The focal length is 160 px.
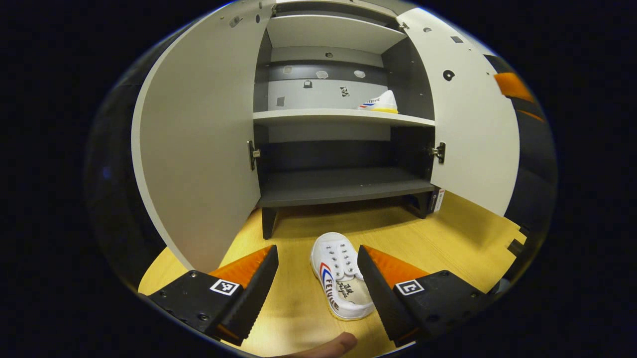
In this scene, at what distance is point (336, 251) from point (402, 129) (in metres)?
0.48

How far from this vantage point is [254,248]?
302 mm

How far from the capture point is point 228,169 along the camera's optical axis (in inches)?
6.93

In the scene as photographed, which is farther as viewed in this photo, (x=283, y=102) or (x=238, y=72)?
(x=283, y=102)

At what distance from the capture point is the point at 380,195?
30.7 centimetres

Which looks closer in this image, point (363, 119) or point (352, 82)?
point (363, 119)

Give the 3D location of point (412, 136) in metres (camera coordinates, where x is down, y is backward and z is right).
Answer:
(-0.152, -0.416, 0.295)

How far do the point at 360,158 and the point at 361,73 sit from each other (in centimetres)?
40.0

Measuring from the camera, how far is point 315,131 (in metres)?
0.51

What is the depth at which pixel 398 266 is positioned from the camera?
9.4cm

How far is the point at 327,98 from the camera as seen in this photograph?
50.9cm

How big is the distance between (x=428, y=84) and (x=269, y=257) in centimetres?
53.5

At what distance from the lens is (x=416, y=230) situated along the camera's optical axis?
1.075 feet

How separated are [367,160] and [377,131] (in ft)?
0.42

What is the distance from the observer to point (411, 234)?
1.047 feet

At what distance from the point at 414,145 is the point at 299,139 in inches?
14.69

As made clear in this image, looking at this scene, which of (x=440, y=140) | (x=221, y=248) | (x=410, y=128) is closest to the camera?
(x=221, y=248)

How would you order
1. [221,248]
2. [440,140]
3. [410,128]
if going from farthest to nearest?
[410,128] > [440,140] > [221,248]

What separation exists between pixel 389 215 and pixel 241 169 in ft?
1.31

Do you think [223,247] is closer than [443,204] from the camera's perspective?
Yes

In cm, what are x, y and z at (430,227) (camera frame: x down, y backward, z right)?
(14.4, -32.8, 30.0)

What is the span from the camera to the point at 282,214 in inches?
17.57

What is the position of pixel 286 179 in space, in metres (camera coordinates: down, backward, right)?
(-0.002, -0.418, -0.085)
